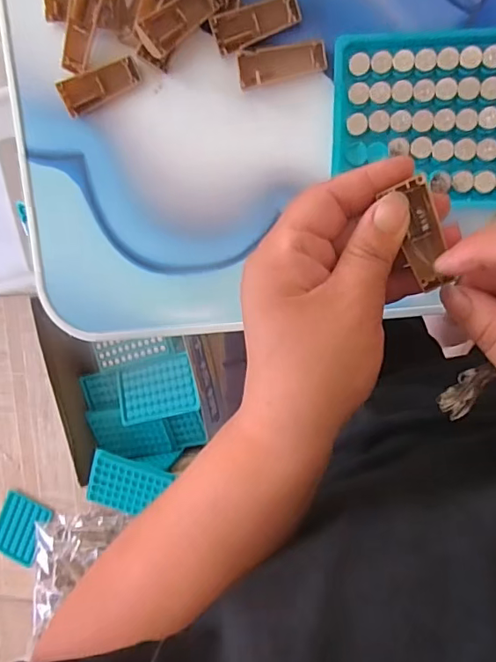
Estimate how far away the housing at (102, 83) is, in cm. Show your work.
Opposite edges: (62, 101), (138, 72)
Real span: about 4.9 cm
Apparent span = sqrt((138 - 62)^2 + (101 - 72)^2) = 81 px
Focal length: about 510 px
Distance = focal length * real span / apparent span = 510 * 4.9 / 81 = 30.9 cm
